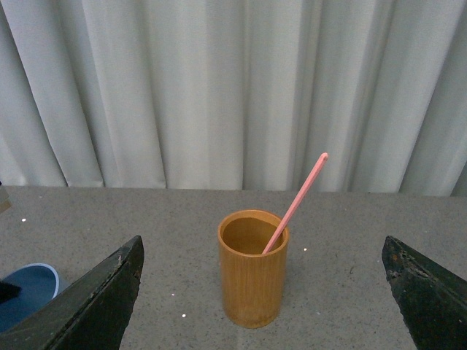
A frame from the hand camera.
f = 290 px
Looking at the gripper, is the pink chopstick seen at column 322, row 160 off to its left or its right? right
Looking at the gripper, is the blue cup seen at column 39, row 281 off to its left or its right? left
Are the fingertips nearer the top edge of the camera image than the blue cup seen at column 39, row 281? yes
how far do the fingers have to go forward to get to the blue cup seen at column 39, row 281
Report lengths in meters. approx. 0.152 m
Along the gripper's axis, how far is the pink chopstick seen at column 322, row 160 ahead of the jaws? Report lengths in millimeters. approx. 180 mm
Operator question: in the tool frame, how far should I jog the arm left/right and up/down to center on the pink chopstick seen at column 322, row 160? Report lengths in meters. right by 0.078 m; down by 0.058 m
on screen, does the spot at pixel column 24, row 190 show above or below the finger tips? above
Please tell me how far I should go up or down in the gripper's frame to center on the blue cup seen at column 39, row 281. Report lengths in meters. down by 0.200 m
